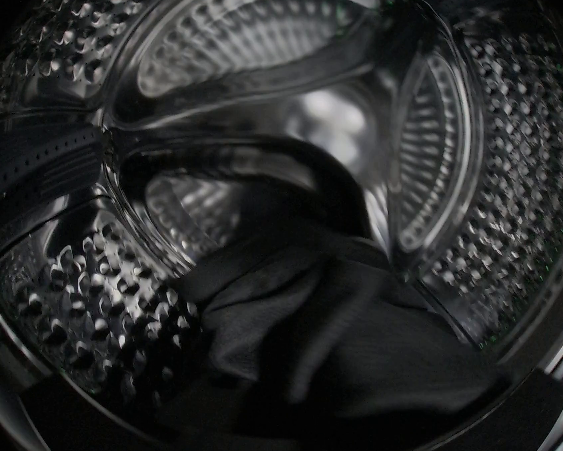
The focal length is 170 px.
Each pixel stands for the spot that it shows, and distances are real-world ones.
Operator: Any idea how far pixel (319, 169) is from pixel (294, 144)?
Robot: 3.0 cm
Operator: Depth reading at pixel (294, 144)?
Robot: 13.3 cm
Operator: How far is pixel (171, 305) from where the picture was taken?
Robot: 17.8 cm
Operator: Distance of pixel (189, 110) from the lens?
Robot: 12.6 cm
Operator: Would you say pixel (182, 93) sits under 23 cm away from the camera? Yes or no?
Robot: yes
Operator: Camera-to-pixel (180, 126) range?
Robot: 13.3 cm
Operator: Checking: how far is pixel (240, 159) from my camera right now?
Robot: 14.4 cm
